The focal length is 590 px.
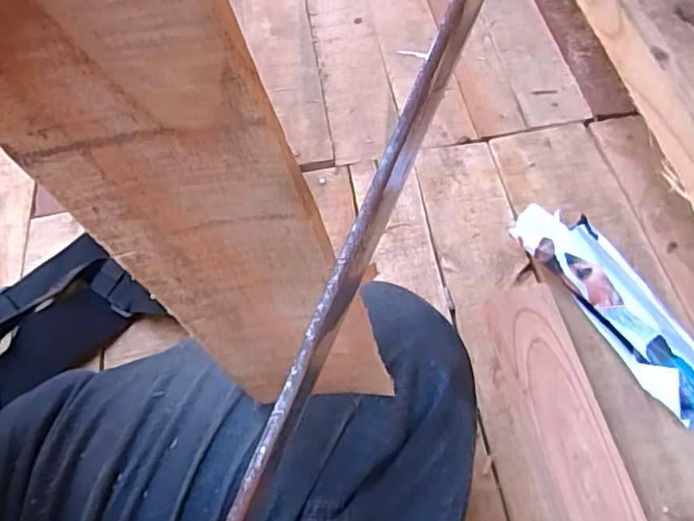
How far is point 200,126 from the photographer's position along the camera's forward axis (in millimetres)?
164

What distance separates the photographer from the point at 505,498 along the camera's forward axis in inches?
19.27

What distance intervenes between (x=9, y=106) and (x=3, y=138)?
12 millimetres

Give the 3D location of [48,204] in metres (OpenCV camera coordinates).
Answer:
(-0.341, -0.065, 0.686)

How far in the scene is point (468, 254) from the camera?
0.60 meters

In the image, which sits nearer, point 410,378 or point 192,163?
point 192,163

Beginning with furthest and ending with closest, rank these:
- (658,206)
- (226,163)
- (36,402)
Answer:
(658,206) > (36,402) > (226,163)

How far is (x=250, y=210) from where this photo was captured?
19.6 cm

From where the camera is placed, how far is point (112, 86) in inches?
6.05

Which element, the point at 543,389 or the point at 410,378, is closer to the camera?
the point at 410,378

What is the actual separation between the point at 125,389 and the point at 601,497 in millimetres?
357

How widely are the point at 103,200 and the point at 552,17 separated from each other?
0.75 m

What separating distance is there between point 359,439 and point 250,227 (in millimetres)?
140

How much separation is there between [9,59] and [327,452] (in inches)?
8.66

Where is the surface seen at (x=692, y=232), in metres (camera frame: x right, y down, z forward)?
(0.361, -0.029, 0.593)

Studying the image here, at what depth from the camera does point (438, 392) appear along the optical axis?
30.7cm

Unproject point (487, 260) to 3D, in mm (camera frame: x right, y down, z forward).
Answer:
(146, 0, 599)

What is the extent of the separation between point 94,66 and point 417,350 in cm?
21.4

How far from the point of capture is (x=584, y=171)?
0.64 meters

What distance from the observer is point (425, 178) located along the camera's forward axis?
2.160ft

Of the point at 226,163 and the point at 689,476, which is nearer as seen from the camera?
the point at 226,163

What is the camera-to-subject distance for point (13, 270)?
65.1 centimetres

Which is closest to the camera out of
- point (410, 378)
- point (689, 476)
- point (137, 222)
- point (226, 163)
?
point (226, 163)
